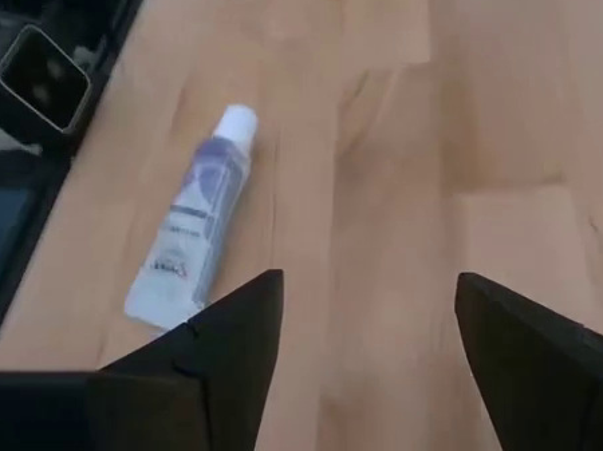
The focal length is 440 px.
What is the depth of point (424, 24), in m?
0.23
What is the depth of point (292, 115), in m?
0.22
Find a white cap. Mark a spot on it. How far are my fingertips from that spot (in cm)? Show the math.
Where the fingertips would meet: at (379, 287), depth ≈ 10.9 cm
White cap: at (239, 122), depth ≈ 19.5 cm
Ahead = object depth − fingertip depth = 19.5 − 10.9 = 8.6 cm
Right of the fingertips ≈ -5.4 cm
Down from the fingertips ≈ -5.9 cm
Total distance = √(ahead² + right² + down²) = √(8.6² + (-5.4)² + (-5.9)²) = 11.7 cm
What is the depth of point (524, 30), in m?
0.21
